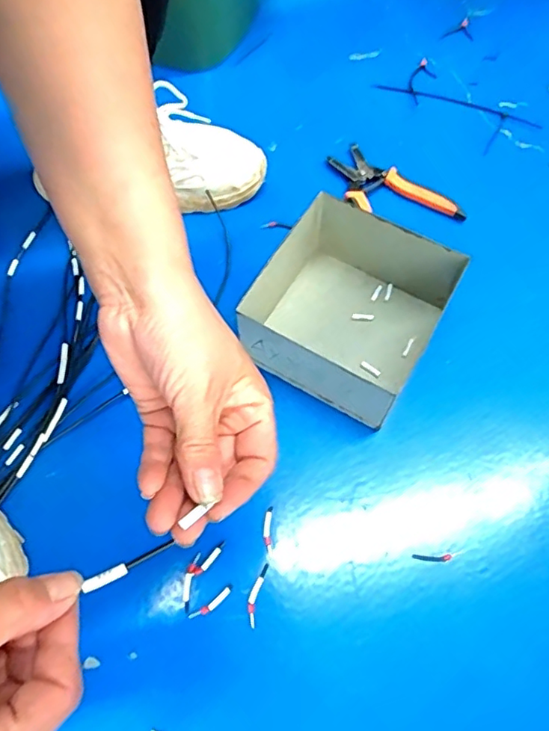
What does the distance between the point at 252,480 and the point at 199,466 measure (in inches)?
1.22

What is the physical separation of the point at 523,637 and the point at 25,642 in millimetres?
377

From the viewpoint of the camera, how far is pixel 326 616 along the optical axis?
0.445 meters

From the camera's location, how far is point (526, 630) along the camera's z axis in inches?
17.20

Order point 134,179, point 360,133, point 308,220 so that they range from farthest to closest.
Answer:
1. point 360,133
2. point 308,220
3. point 134,179

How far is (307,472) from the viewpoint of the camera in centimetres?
49.0

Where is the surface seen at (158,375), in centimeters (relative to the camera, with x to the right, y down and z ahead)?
(-5.9, 0.5, 27.9)

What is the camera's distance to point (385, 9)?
28.88 inches

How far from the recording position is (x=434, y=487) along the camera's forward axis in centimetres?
48.2

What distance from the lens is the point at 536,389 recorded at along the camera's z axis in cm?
52.2

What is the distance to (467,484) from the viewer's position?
1.578ft

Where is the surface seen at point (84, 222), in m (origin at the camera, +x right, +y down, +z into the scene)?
(-0.100, -0.075, 0.285)

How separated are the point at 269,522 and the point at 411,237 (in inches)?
11.29

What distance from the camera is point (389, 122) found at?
0.657m

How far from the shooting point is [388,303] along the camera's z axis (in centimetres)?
56.1

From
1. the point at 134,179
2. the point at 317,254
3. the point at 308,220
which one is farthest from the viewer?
the point at 317,254

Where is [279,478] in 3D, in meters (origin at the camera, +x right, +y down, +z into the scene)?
(0.004, 0.102, 0.487)

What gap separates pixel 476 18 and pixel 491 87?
5.31 inches

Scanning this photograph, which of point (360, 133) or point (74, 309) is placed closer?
point (74, 309)

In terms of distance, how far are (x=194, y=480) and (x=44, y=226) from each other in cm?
44.5

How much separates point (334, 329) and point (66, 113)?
339 millimetres

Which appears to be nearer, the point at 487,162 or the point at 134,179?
the point at 134,179

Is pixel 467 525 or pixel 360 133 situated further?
pixel 360 133
